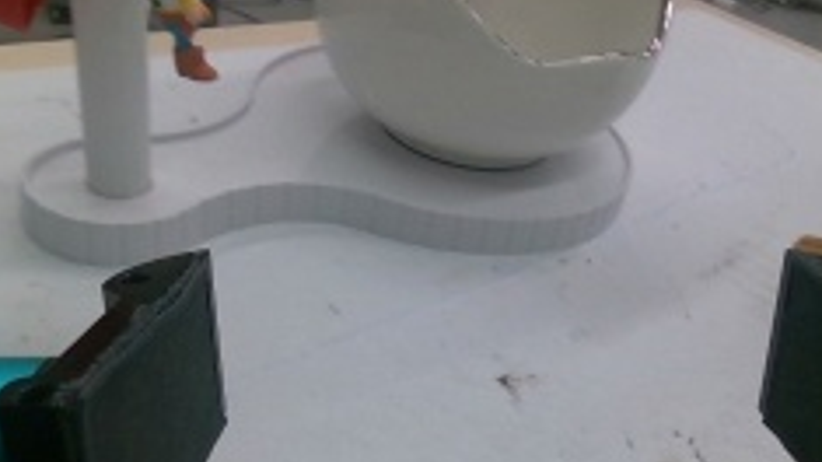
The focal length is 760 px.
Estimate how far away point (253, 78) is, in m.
0.33
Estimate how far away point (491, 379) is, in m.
0.23
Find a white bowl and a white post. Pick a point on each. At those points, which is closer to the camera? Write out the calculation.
White bowl: pixel (515, 85), depth ≈ 25.5 cm
White post: pixel (110, 5), depth ≈ 21.0 cm
Depths: 21.0 < 25.5
Answer: white post
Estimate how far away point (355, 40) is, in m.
0.27
